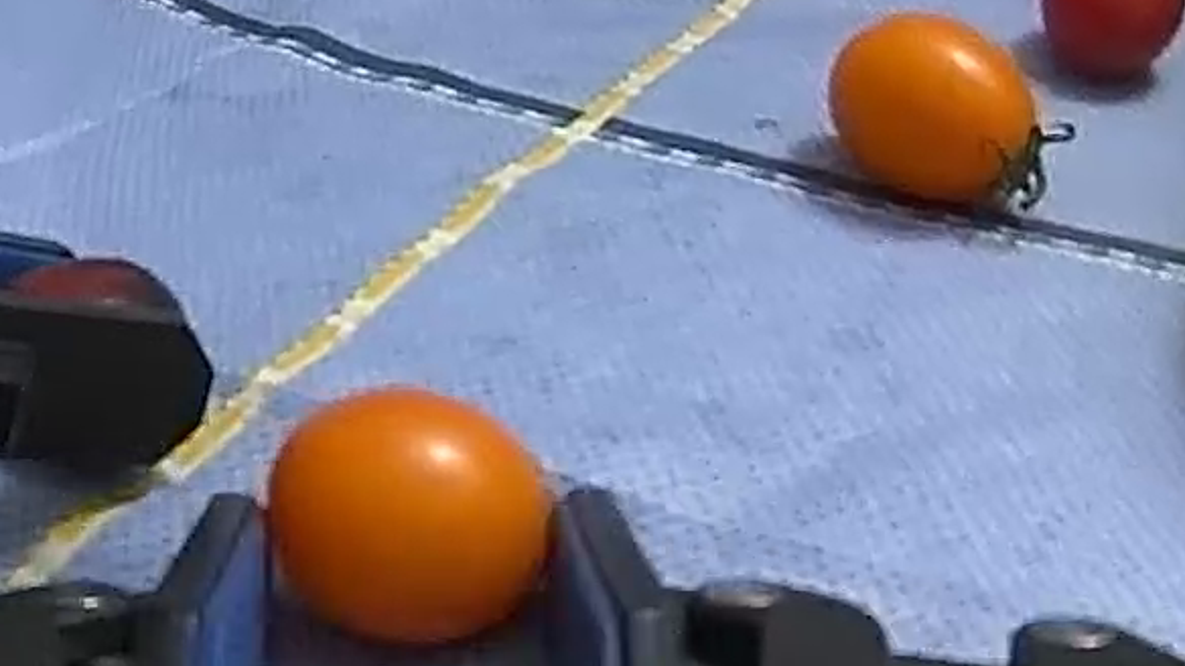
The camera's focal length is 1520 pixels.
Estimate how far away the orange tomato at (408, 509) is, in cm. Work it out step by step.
Physical span ≈ 2.5 cm
Opposite edges: (392, 645), (424, 390)
Apparent span = √((424 - 392)² + (645 - 390)²) = 257 px
Depth = focal length × physical span / apparent span = 1520 × 2.5 / 257 = 14.8 cm
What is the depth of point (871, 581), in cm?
16.3
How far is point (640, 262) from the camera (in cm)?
22.1
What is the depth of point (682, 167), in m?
0.243
